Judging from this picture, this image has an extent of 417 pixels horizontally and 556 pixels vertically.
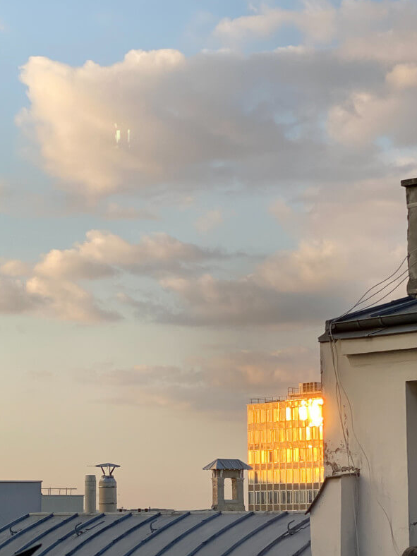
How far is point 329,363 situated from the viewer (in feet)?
50.2

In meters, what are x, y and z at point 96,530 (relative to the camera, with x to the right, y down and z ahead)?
(-3.64, 8.19, 33.46)

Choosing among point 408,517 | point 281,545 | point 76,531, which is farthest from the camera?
point 76,531

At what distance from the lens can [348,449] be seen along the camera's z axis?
48.4ft

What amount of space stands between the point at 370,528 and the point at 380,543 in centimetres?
26

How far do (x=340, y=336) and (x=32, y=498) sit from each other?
43.7 meters

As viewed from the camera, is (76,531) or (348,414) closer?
(348,414)

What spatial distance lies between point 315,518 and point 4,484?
42.5m

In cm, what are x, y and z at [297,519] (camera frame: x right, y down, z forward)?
(242, 659, 2807)

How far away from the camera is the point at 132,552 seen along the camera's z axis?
30.2 metres

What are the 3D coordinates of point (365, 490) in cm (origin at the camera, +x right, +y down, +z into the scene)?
(222, 300, 1450)

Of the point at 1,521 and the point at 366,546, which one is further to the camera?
the point at 1,521

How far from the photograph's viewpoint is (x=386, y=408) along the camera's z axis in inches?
568

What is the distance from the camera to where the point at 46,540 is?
34.6 metres

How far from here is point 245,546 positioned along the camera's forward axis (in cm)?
2716

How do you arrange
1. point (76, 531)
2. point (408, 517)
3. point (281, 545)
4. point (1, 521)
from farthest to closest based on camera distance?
point (1, 521)
point (76, 531)
point (281, 545)
point (408, 517)

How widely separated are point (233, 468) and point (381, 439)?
28426mm

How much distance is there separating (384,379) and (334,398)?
886mm

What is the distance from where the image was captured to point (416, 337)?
46.6 feet

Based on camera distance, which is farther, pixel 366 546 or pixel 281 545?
pixel 281 545

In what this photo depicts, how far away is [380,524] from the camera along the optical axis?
1433cm

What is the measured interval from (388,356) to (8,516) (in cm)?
4330

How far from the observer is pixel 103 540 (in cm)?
3221
